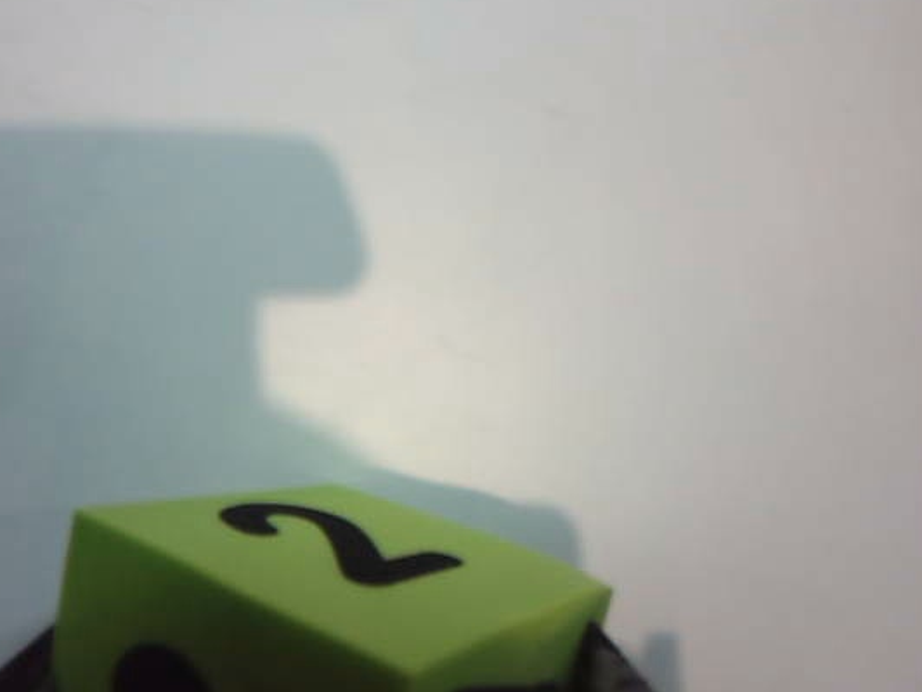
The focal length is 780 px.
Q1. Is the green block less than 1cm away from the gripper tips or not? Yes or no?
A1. no

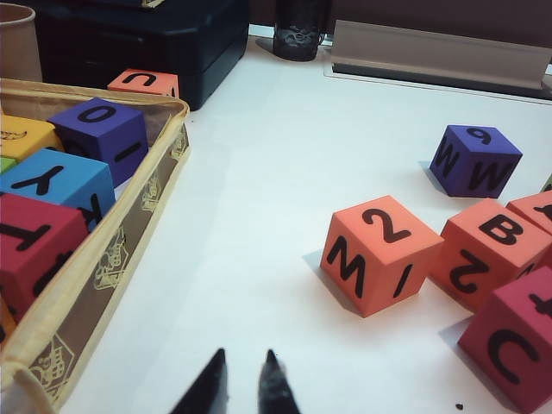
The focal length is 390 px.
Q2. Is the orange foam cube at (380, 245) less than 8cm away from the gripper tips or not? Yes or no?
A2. no

